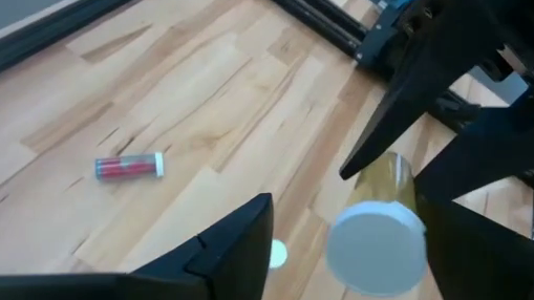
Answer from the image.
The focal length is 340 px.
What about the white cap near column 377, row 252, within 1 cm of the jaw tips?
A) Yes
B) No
B
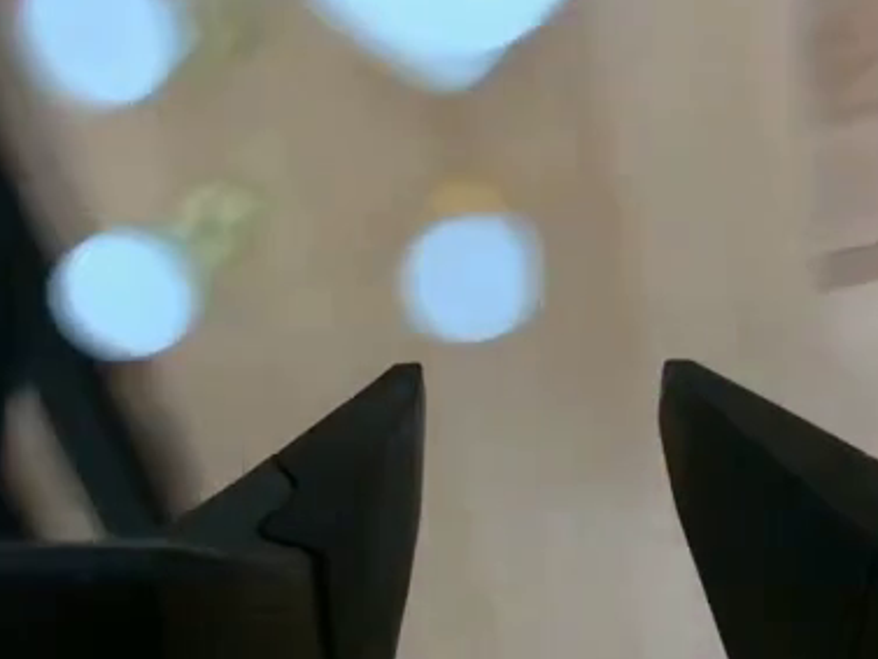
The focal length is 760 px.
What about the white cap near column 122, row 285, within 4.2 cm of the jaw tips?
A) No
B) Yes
A
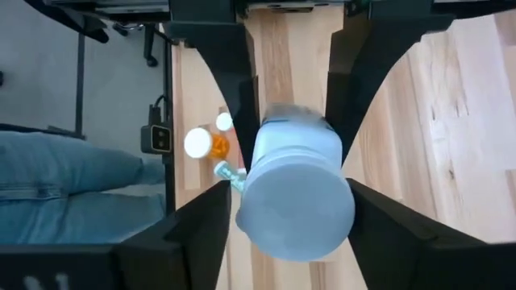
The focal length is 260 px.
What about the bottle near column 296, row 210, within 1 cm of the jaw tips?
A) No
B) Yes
A
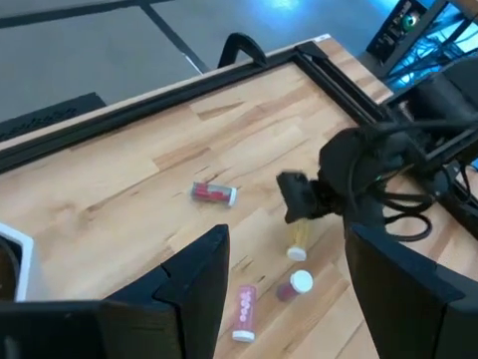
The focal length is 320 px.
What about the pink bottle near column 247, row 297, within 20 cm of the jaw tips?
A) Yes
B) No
B
